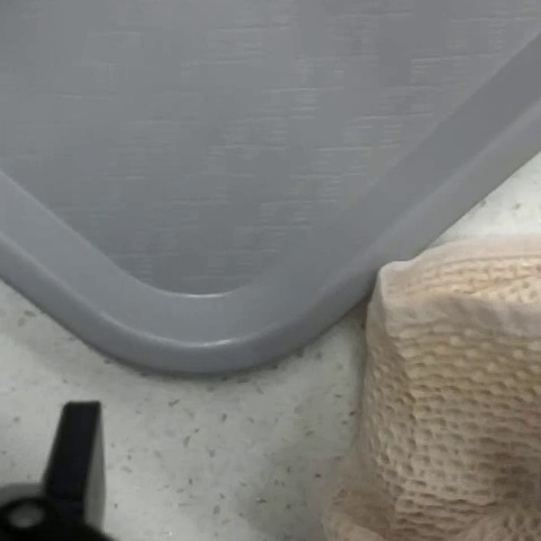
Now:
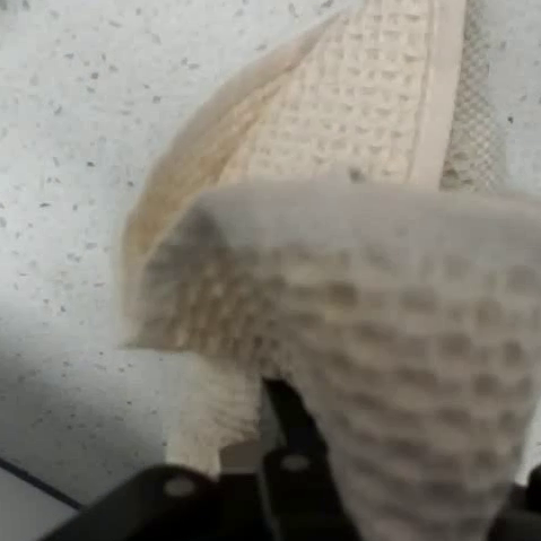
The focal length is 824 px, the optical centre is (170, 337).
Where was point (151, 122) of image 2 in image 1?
hidden
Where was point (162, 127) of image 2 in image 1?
hidden
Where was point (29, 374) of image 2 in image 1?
out of view
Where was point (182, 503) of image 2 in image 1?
on the gripper
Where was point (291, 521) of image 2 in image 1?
on the gripper
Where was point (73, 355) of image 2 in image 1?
out of view
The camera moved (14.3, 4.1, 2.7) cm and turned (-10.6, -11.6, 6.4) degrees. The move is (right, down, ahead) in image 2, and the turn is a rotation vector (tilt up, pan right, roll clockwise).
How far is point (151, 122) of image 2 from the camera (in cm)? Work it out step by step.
Same point in image 1: hidden, so can't triangulate
Depth ≈ 25.0 cm
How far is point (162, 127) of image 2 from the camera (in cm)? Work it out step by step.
Same point in image 1: hidden, so can't triangulate
Depth ≈ 25.1 cm
